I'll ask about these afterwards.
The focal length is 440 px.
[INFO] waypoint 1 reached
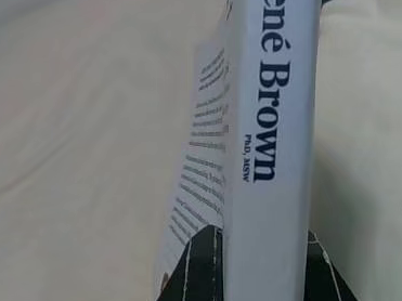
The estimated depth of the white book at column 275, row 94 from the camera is 66 mm.
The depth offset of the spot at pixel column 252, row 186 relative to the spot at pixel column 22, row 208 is -322 mm.
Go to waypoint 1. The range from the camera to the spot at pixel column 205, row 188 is 135 mm.
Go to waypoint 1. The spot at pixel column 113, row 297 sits 264 mm from the camera.
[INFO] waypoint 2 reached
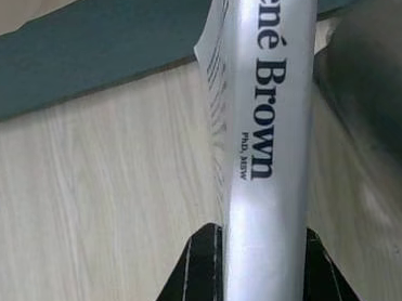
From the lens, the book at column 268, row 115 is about 67 mm away.
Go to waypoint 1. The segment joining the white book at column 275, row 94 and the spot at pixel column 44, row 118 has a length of 488 mm.
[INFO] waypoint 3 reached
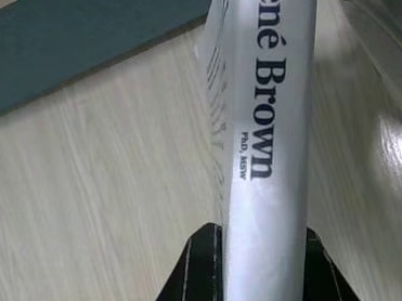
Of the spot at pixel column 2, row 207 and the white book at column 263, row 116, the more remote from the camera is the spot at pixel column 2, row 207.
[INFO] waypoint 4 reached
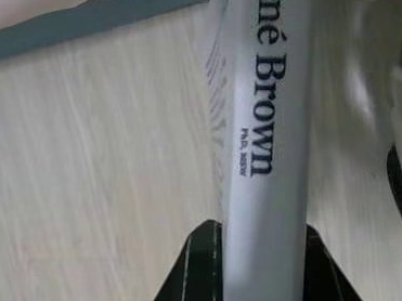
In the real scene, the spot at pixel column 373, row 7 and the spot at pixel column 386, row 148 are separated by 150 mm, point to point.
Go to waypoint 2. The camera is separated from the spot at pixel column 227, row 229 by 69 mm.
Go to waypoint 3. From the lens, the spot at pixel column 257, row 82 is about 68 mm away.
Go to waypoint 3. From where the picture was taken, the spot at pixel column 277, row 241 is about 67 mm away.
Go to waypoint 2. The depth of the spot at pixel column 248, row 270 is 67 mm.
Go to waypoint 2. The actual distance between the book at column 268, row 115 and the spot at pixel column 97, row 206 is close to 486 mm.
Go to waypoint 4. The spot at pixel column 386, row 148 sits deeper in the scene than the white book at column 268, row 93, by 411 mm.
